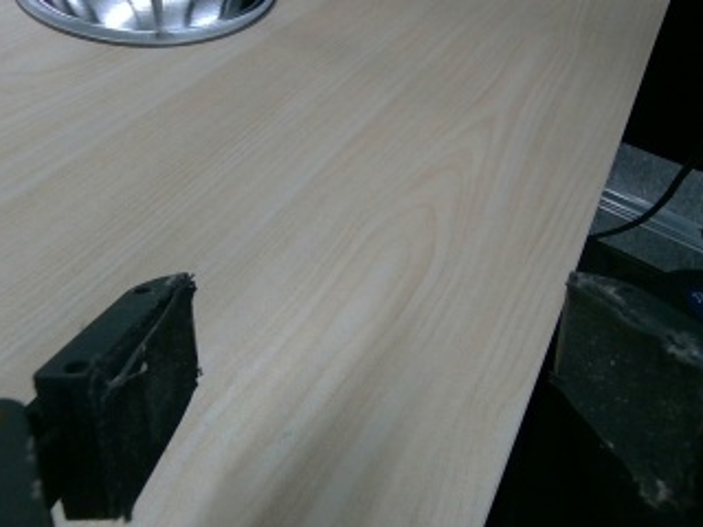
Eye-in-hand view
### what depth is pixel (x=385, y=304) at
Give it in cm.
Around 16.7 centimetres.

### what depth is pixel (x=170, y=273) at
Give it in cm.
Around 16.0 centimetres.

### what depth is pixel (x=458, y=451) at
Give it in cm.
Around 13.9 centimetres.

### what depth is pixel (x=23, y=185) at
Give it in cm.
Around 17.2 centimetres.

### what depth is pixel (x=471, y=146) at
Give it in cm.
Around 23.0 centimetres.

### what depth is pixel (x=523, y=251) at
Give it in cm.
Around 19.3 centimetres.

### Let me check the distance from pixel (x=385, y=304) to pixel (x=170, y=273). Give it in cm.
Around 7.4 centimetres.

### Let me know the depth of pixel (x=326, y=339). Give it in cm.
Around 15.5 centimetres.

